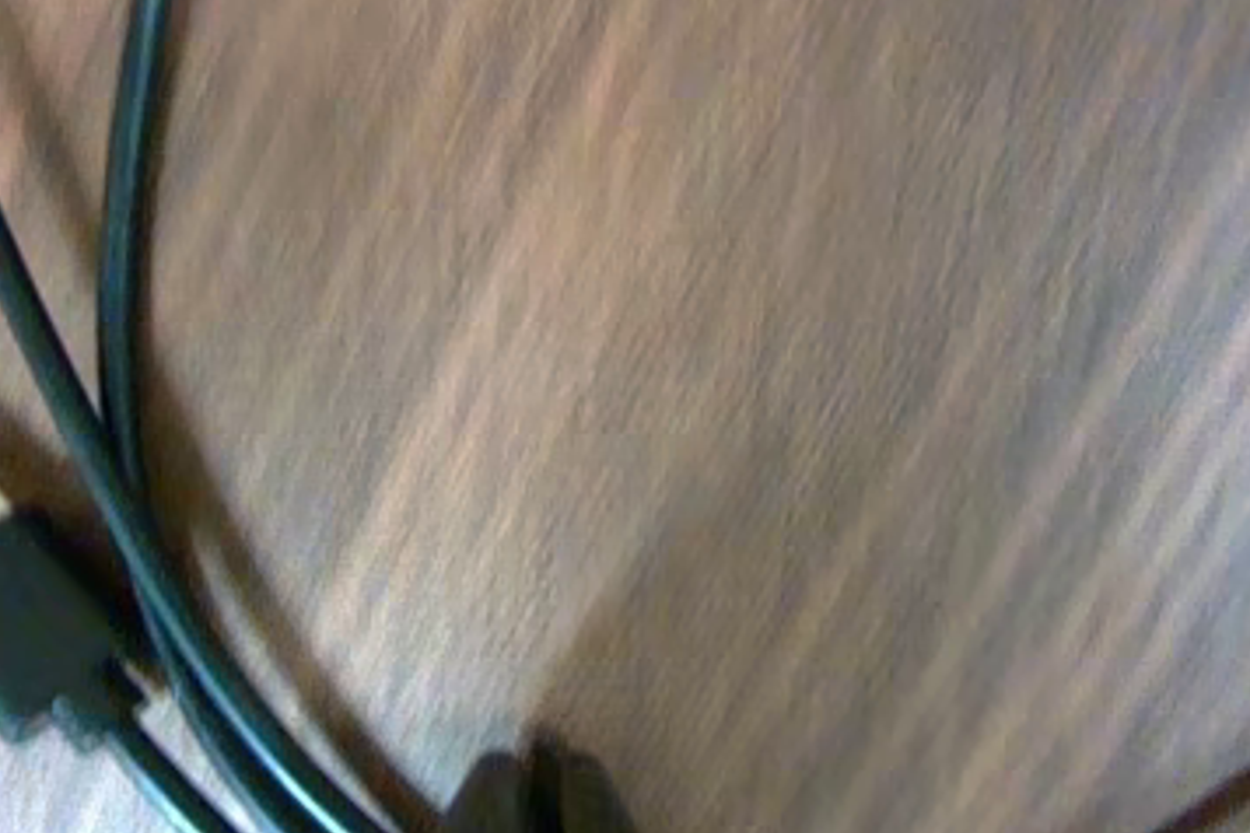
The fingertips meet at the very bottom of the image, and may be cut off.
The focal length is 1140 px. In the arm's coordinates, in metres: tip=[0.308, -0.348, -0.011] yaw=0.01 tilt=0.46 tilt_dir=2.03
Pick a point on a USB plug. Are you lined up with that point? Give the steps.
USB plug: pixel (8, 617)
Where the gripper would land: (551, 791)
Error right in the picture ≈ -0.050 m
Error up in the picture ≈ 0.012 m
Picture right, in the arm's axes = (cos(yaw), sin(yaw)) = (cos(0.01), sin(0.01)) = (1.000, 0.010)
Picture up, in the arm's axes = (-sin(yaw), cos(yaw)) = (-0.010, 1.000)
Move = error right × picture right + error up × picture up = -0.050 × (1.000, 0.010) + 0.012 × (-0.010, 1.000) = (-0.050, 0.011) m
Goal = tip + move = (0.308, -0.348) + (-0.050, 0.011) = (0.258, -0.337) m
Distance to move = √((-0.050)² + 0.011²) = 0.051 m
Lined up (within 0.02 m)? 0.051 ≥ 0.02, so no
